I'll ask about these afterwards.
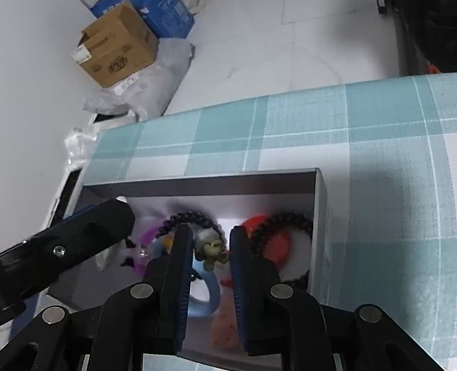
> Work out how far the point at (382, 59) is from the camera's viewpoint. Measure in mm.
704
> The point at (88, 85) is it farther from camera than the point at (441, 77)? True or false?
true
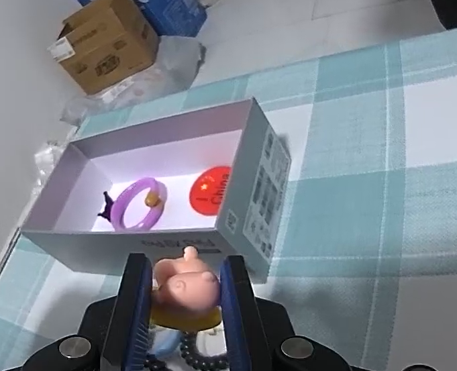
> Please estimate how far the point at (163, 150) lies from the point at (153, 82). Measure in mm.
884
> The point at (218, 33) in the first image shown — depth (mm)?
1117
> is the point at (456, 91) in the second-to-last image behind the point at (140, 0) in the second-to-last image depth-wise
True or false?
false
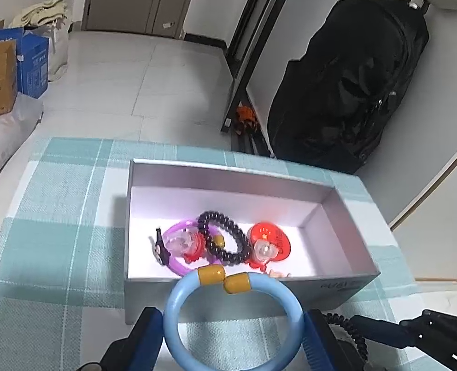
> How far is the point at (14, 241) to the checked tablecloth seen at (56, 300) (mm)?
65
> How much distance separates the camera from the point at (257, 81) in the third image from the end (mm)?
881
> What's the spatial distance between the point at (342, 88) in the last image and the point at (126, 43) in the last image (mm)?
1847
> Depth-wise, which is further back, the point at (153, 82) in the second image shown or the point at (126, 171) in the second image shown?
point at (153, 82) in the second image shown
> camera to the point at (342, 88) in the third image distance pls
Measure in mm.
463
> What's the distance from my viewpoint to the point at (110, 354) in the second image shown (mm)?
75
